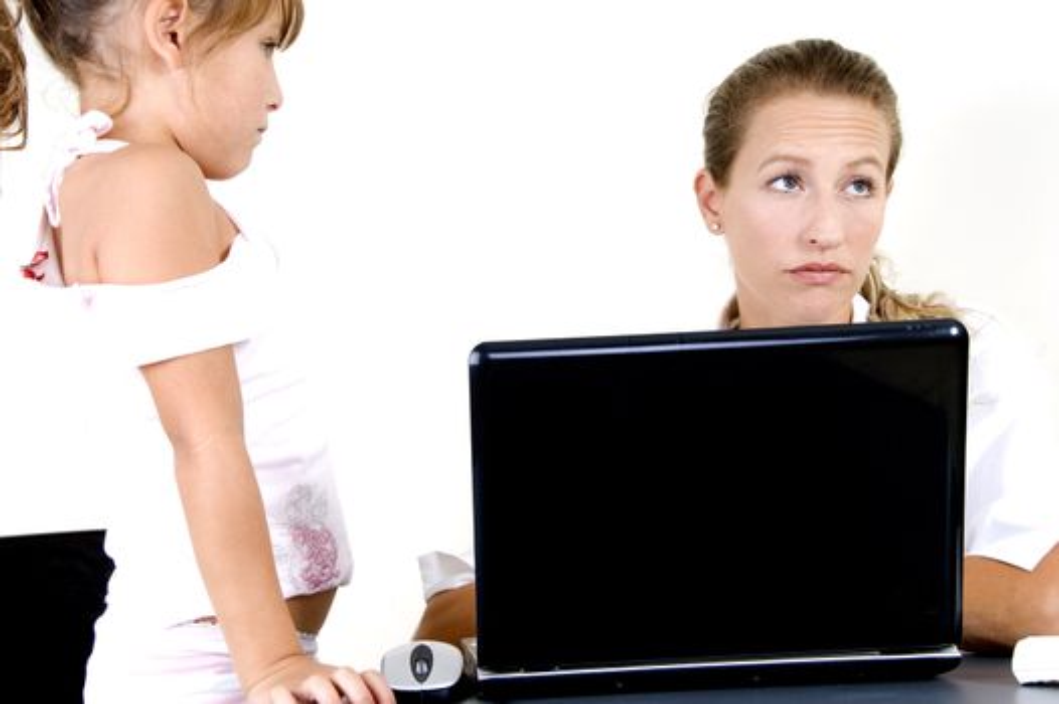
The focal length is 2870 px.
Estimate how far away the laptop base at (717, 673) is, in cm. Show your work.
Edge pixels: (476, 686), (958, 664)
Actual size ≈ 35.6 cm
Apparent size = √((958 − 476)² + (686 − 664)²) = 483 px
Depth = focal length × actual size ÷ apparent size = 2870 × 35.6 ÷ 483 = 211.5 cm
